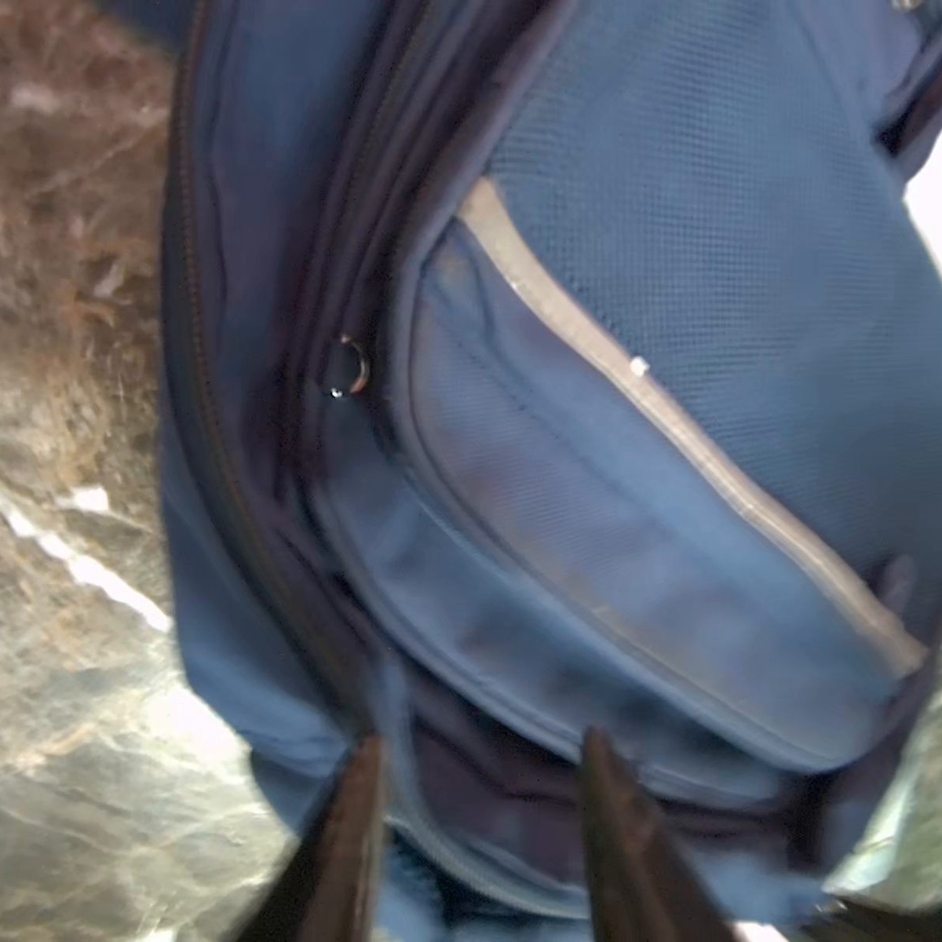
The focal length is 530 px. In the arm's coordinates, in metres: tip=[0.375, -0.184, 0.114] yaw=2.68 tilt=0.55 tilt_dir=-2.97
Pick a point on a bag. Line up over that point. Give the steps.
Bag: pixel (636, 296)
Spot straight below the gripper: (345, 573)
Gap right in the picture ≈ 0.056 m
Gap up in the picture ≈ 0.081 m
Picture right, in the arm's axes = (cos(yaw), sin(yaw)) = (cos(2.68), sin(2.68)) = (-0.895, 0.445)
Picture up, in the arm's axes = (-sin(yaw), cos(yaw)) = (-0.445, -0.895)
Move = gap right · picture right + gap up · picture up = 0.056 · (-0.895, 0.445) + 0.081 · (-0.445, -0.895) = (-0.086, -0.048) m
New position = tip + move = (0.375, -0.184) + (-0.086, -0.048) = (0.289, -0.232) m
Length of the move = √((-0.086)² + (-0.048)²) = 0.098 m
Lined up to begin with (within 0.02 m)? 0.098 ≥ 0.02, so no
